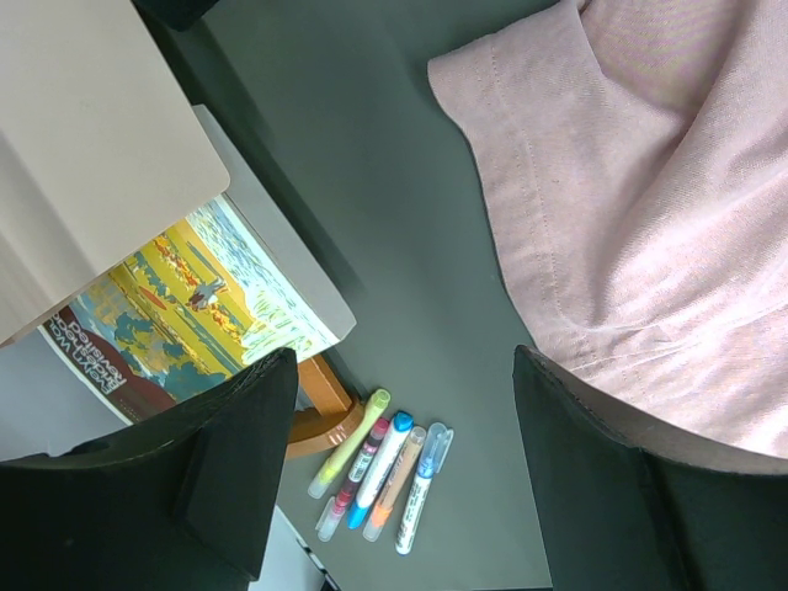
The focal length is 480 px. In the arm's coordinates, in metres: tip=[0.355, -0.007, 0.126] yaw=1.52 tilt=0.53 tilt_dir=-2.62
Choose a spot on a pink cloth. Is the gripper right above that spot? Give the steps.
Pink cloth: at (622, 122)
Where the gripper would land: (472, 247)
Gap right in the picture ≈ 0.059 m
Gap up in the picture ≈ 0.063 m
Picture right, in the arm's axes = (cos(yaw), sin(yaw)) = (cos(1.52), sin(1.52)) = (0.051, 0.999)
Picture up, in the arm's axes = (-sin(yaw), cos(yaw)) = (-0.999, 0.051)
Move = gap right × picture right + gap up × picture up = 0.059 × (0.051, 0.999) + 0.063 × (-0.999, 0.051) = (-0.060, 0.062) m
New position = tip + move = (0.355, -0.007) + (-0.060, 0.062) = (0.295, 0.055) m
Length of the move = √((-0.060)² + 0.062²) = 0.086 m
Lined up (within 0.02 m)? 0.086 ≥ 0.02, so no
